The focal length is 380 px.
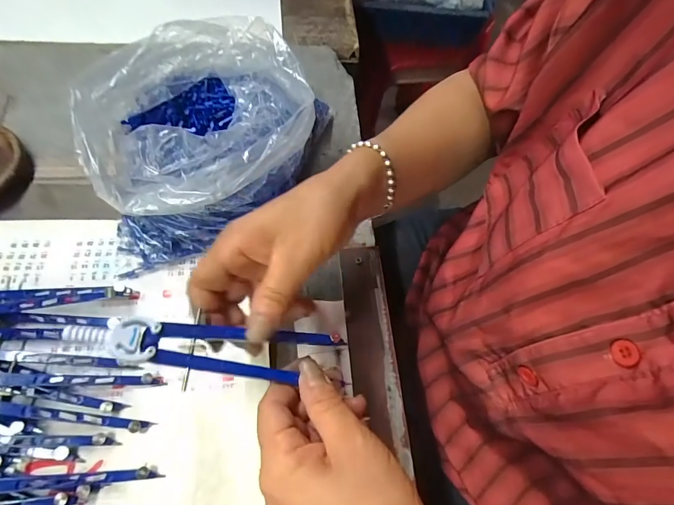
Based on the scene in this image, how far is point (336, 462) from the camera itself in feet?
0.599

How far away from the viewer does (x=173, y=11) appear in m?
0.563

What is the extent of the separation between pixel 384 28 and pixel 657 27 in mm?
553

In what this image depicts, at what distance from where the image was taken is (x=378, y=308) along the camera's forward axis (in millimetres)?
327

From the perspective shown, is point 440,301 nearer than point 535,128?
No

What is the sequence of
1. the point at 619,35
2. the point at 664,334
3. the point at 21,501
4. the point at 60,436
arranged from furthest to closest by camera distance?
the point at 60,436, the point at 21,501, the point at 619,35, the point at 664,334

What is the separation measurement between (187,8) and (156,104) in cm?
30.8

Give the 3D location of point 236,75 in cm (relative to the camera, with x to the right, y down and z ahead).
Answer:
(-9.8, -17.2, 36.8)

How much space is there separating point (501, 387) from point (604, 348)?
0.282 ft

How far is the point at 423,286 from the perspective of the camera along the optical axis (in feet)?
1.384

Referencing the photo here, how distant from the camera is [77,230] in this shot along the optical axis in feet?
1.118

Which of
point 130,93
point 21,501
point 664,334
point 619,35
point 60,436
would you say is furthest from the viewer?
point 130,93

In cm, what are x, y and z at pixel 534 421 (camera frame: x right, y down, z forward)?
(12.2, 10.4, 23.3)

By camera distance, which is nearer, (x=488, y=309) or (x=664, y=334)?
(x=664, y=334)

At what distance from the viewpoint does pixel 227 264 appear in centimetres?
23.4

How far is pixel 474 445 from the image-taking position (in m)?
0.351

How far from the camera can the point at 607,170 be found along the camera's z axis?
19.9 centimetres

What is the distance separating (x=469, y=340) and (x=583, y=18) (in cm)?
20.6

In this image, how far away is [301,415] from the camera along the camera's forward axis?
0.754ft

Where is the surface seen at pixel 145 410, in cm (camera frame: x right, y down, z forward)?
(-14.2, 11.8, 28.2)

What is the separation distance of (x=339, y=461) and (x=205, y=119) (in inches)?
12.56

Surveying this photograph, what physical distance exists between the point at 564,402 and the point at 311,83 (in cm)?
39.9

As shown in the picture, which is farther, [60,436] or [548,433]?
[60,436]
